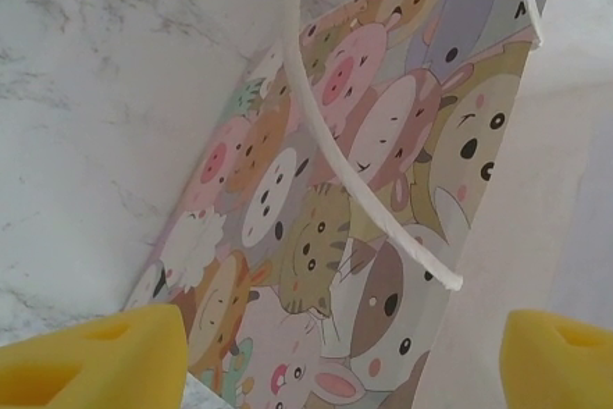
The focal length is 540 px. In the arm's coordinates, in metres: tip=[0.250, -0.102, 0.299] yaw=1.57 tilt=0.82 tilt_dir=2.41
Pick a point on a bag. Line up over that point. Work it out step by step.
Bag: at (312, 310)
Going straight down, the gripper lands at: (72, 238)
Error right in the picture: about 0.046 m
Error up in the picture: about -0.014 m
Picture right, in the arm's axes = (cos(yaw), sin(yaw)) = (cos(1.57), sin(1.57)) = (0.001, 1.000)
Picture up, in the arm's axes = (-sin(yaw), cos(yaw)) = (-1.000, 0.001)
Move = error right * picture right + error up * picture up = 0.046 * (0.001, 1.000) + (-0.014) * (-1.000, 0.001) = (0.014, 0.046) m
Target = tip + move = (0.250, -0.102) + (0.014, 0.046) = (0.264, -0.056) m
Length of the move = sqrt(0.014^2 + 0.046^2) = 0.048 m
Already lined up (within 0.02 m)? 0.048 >= 0.02, so no
